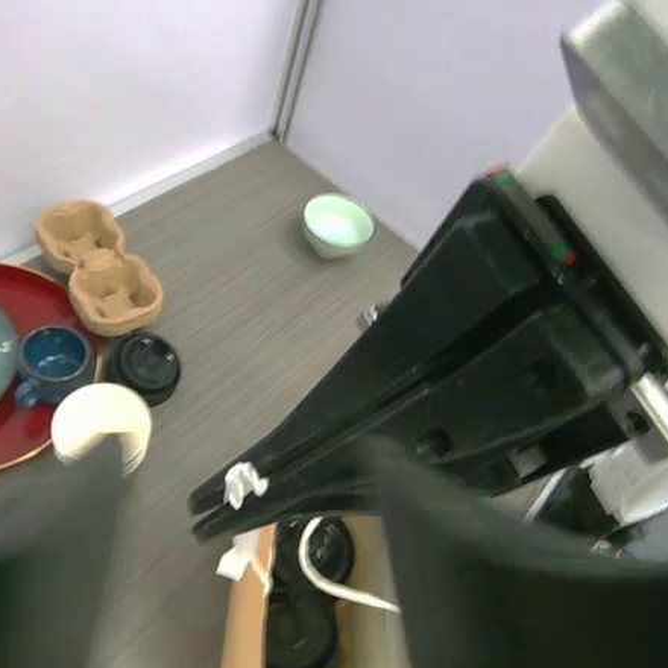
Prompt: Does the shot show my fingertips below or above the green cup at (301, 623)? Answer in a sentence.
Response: In the shot, the fingertips are above the green cup at (301, 623).

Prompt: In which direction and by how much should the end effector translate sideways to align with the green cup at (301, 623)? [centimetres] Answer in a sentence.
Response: Measured sideways from the fingers, the position of the green cup at (301, 623) is 3.6 cm right.

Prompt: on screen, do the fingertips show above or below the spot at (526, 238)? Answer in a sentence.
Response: The fingertips appear below the spot at (526, 238) in the picture.

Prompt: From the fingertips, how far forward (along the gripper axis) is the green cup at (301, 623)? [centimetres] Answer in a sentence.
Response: Projected onto the approach axis, the distance from the fingertips to the green cup at (301, 623) comes to 6.5 cm.

